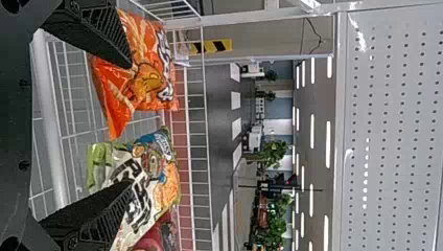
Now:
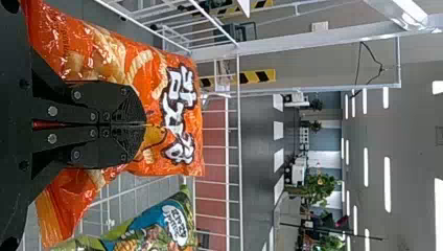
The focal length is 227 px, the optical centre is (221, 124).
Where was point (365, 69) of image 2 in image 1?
[307, 41]
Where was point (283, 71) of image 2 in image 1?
[238, 41]
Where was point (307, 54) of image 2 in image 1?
[260, 25]
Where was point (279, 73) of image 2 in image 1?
[235, 43]
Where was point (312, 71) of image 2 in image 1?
[264, 42]
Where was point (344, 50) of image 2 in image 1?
[291, 23]
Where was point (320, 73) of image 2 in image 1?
[271, 44]
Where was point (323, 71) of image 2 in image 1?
[273, 42]
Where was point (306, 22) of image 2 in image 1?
out of view
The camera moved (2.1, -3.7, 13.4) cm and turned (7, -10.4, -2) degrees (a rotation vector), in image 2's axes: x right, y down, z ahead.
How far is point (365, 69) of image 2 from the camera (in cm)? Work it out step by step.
Same point in image 1: (307, 41)
Lens distortion: small
Without the rotation = (307, 41) rotated by (-7, 10.4, 2) degrees = (356, 69)
Disparity in x = 356 − 365 = -9 px, too small to triangulate
Depth ≈ 169.1 cm
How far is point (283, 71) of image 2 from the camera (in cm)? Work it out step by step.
Same point in image 1: (238, 41)
Lens distortion: small
Without the rotation = (238, 41) rotated by (-7, 10.4, 2) degrees = (282, 71)
Disparity in x = 282 − 283 = -1 px, too small to triangulate
Depth ≈ 194.8 cm
